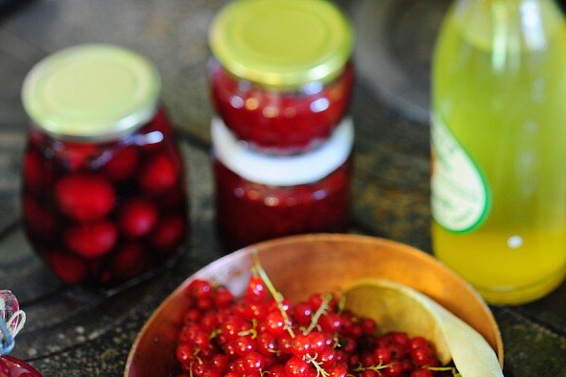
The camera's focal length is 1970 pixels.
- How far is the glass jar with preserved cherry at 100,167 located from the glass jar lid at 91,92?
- Approx. 4.0 centimetres.
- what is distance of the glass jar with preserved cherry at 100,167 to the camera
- Approx. 103.3 centimetres.
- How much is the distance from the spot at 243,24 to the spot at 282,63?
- Approx. 4.1 centimetres.
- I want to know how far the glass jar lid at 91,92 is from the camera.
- Approx. 103.7 centimetres.
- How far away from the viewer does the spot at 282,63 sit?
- Approx. 102.9 centimetres.
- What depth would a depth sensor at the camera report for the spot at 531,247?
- Approx. 106.0 centimetres.
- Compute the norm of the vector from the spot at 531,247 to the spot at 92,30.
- Approx. 37.9 centimetres.
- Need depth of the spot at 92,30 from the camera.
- Approx. 127.7 centimetres.
